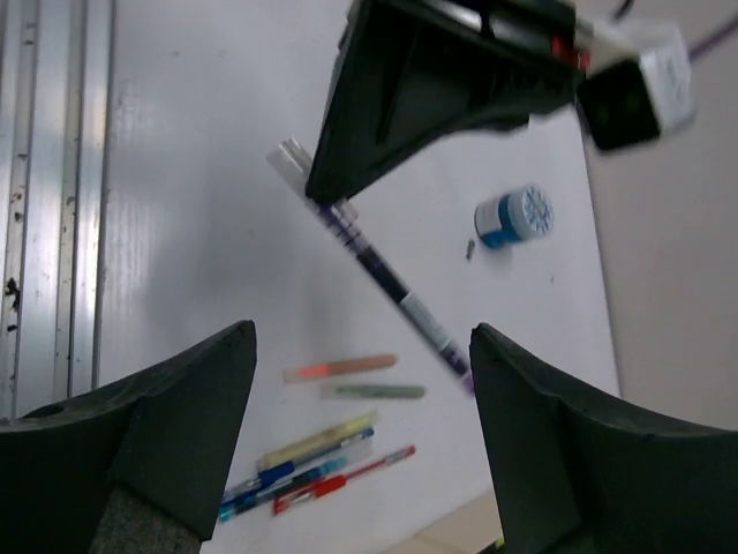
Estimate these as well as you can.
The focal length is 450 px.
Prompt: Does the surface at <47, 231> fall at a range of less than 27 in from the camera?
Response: Yes.

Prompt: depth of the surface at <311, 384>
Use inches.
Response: 15.5 in.

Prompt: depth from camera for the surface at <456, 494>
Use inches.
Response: 18.3 in.

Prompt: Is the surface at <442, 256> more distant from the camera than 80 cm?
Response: No.

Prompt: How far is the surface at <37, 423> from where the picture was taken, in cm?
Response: 6.8 cm.

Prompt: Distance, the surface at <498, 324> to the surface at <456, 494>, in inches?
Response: 7.8 in.

